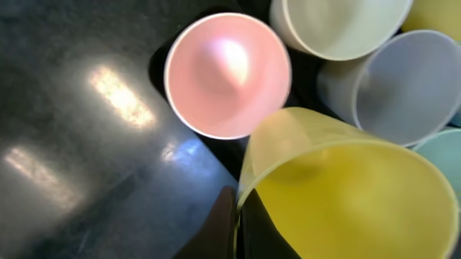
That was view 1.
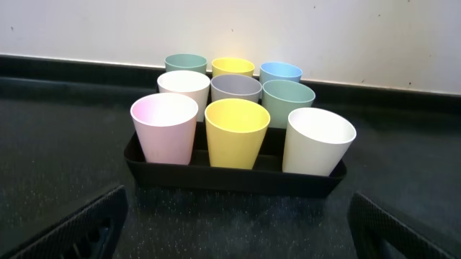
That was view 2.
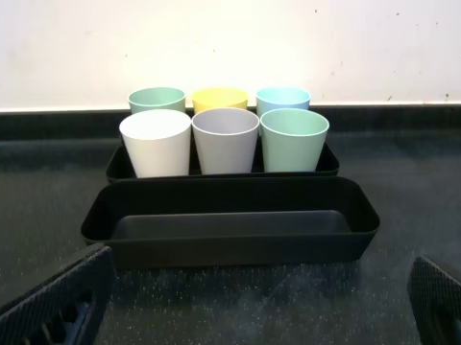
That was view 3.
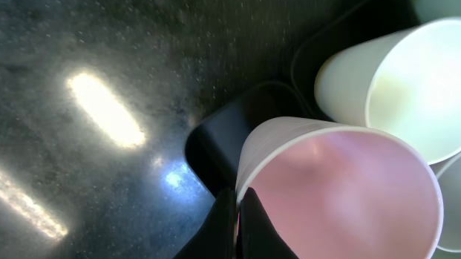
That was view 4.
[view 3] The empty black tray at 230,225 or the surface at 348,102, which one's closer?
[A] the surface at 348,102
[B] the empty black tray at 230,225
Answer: [B] the empty black tray at 230,225
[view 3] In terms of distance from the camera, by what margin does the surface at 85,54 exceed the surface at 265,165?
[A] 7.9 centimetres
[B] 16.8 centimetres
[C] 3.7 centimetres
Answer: [A] 7.9 centimetres
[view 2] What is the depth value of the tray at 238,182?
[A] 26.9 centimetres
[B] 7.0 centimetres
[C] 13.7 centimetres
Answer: [A] 26.9 centimetres
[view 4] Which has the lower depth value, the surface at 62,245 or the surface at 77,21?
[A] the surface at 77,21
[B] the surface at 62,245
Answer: [A] the surface at 77,21
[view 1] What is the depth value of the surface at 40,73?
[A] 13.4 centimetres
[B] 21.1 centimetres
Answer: [B] 21.1 centimetres
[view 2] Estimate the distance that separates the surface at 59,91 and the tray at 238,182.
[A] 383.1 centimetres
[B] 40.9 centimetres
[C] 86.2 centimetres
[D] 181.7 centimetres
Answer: [B] 40.9 centimetres
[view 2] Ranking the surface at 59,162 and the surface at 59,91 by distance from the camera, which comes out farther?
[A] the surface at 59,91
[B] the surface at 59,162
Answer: [A] the surface at 59,91
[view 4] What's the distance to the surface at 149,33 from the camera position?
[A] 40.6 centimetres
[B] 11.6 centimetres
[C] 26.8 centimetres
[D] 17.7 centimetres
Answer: [D] 17.7 centimetres
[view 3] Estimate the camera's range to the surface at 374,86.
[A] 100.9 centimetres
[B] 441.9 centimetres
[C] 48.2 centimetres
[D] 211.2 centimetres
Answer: [C] 48.2 centimetres
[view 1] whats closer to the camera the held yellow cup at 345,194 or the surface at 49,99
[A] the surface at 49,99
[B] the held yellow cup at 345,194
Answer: [B] the held yellow cup at 345,194
